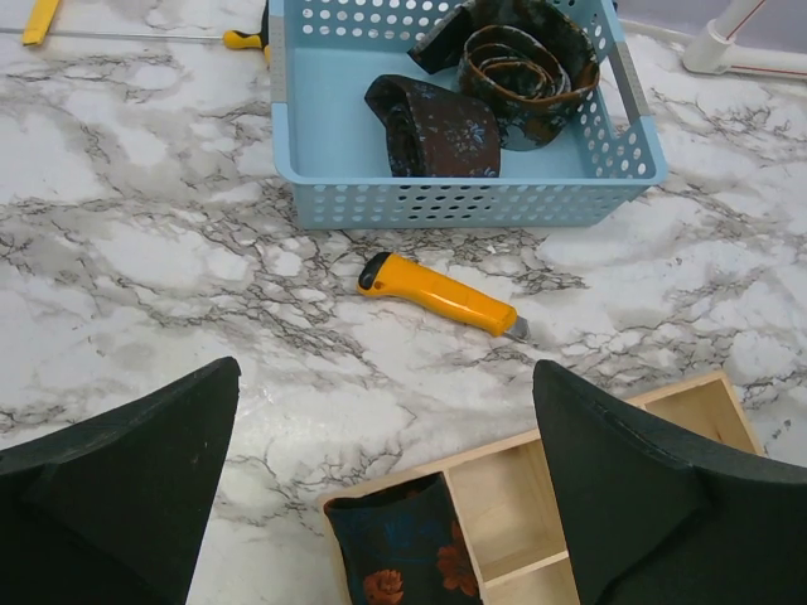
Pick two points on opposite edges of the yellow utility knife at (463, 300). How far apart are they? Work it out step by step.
Real size ≈ 13.9 cm
Endpoints: (363, 269), (525, 320)
Apparent size = √((525 − 363)² + (320 − 269)²) = 170 px
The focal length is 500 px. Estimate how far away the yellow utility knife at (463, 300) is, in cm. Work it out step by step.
Depth = focal length × real size ÷ apparent size = 500 × 13.9 ÷ 170 = 40.9 cm
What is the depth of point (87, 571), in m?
0.08
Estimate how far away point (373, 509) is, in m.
0.25
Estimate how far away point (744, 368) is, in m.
0.43
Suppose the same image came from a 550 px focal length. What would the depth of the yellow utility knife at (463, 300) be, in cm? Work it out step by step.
Depth = focal length × real size ÷ apparent size = 550 × 13.9 ÷ 170 = 45.0 cm
